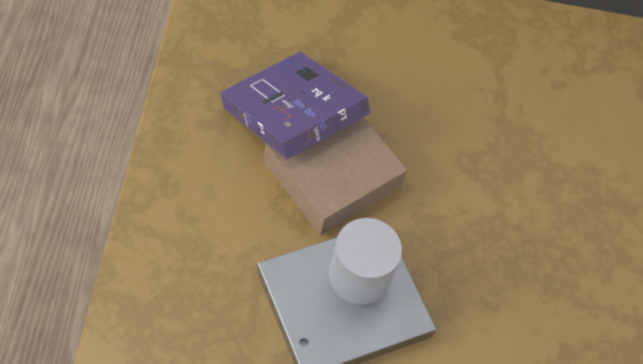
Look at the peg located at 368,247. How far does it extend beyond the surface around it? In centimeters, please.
around 4.5 cm
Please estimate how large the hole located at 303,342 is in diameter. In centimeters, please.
around 0.7 cm
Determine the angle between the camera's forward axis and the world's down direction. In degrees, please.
around 30 degrees
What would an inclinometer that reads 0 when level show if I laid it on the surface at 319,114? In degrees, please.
around 25 degrees
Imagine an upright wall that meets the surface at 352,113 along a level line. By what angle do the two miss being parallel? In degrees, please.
around 25 degrees
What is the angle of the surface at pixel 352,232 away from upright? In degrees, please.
around 90 degrees
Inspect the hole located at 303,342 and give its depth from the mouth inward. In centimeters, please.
around 0.5 cm
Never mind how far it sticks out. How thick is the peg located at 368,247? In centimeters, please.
around 4.4 cm
